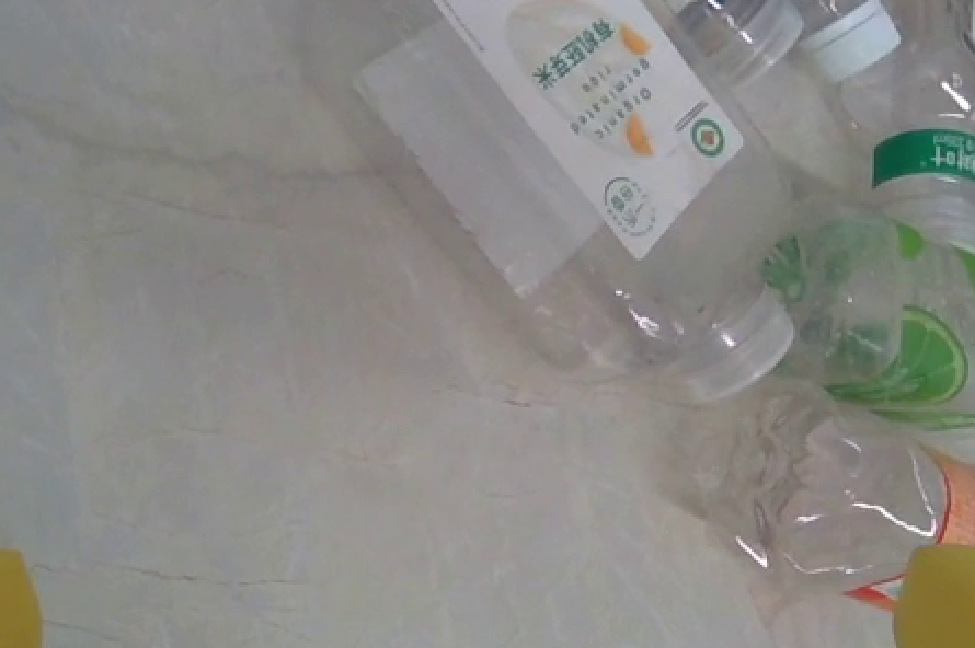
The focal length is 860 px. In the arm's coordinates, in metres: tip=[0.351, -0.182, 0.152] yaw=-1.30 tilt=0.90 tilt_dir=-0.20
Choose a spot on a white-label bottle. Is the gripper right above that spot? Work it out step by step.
White-label bottle: pixel (592, 101)
Spot straight below the gripper: (187, 577)
Offset right in the picture ≈ 0.083 m
Offset up in the picture ≈ 0.119 m
Picture right, in the arm's axes = (cos(yaw), sin(yaw)) = (cos(-1.30), sin(-1.30)) = (0.267, -0.964)
Picture up, in the arm's axes = (-sin(yaw), cos(yaw)) = (0.964, 0.267)
Move = offset right · picture right + offset up · picture up = 0.083 · (0.267, -0.964) + 0.119 · (0.964, 0.267) = (0.137, -0.048) m
Goal = tip + move = (0.351, -0.182) + (0.137, -0.048) = (0.488, -0.230) m
Distance to move = √(0.137² + (-0.048)²) = 0.145 m
Lined up (within 0.02 m)? 0.145 ≥ 0.02, so no
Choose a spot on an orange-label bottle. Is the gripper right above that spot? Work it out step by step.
Orange-label bottle: pixel (901, 508)
Spot straight below the gripper: (187, 577)
Offset right in the picture ≈ 0.173 m
Offset up in the picture ≈ 0.015 m
Picture right, in the arm's axes = (cos(yaw), sin(yaw)) = (cos(-1.30), sin(-1.30)) = (0.267, -0.964)
Picture up, in the arm's axes = (-sin(yaw), cos(yaw)) = (0.964, 0.267)
Move = offset right · picture right + offset up · picture up = 0.173 · (0.267, -0.964) + 0.015 · (0.964, 0.267) = (0.061, -0.163) m
Goal = tip + move = (0.351, -0.182) + (0.061, -0.163) = (0.412, -0.345) m
Distance to move = √(0.061² + (-0.163)²) = 0.174 m
Lined up (within 0.02 m)? 0.174 ≥ 0.02, so no
